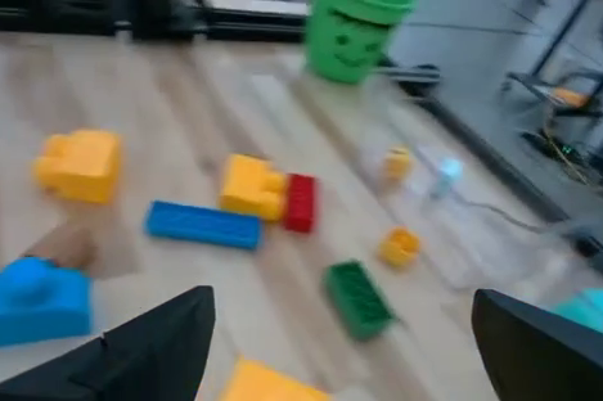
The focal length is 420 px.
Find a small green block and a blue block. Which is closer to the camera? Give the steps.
Small green block: pixel (359, 301), depth ≈ 34.4 cm
Blue block: pixel (32, 302), depth ≈ 24.9 cm
Comparison: 24.9 < 34.4
Closer to the camera: blue block
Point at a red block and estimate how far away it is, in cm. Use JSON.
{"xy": [301, 201], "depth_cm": 41.2}
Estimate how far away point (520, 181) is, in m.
0.57
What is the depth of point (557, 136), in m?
3.15
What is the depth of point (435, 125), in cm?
65.4
